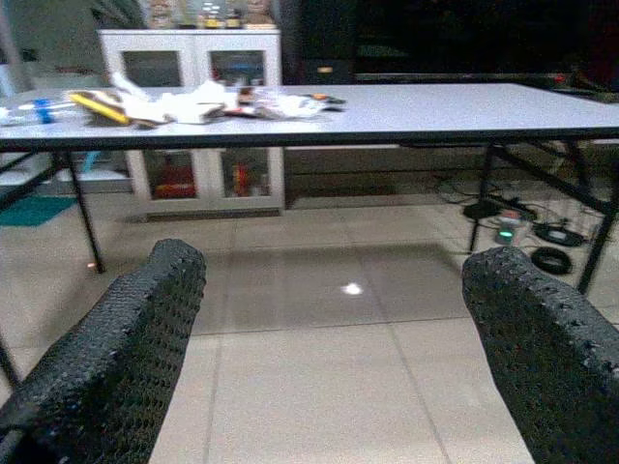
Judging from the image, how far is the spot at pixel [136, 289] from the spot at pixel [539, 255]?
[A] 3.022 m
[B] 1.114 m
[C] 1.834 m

[C]

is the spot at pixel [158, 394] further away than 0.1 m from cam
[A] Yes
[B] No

[B]

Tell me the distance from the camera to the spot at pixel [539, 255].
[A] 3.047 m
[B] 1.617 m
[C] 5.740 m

[B]

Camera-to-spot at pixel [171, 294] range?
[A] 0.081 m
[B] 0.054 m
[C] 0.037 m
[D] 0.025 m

[A]

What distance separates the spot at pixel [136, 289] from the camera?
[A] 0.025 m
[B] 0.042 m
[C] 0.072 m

[C]

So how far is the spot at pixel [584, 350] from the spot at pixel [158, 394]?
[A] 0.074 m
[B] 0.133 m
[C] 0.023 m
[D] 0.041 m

[A]

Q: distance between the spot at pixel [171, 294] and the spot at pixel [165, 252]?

0.009 m

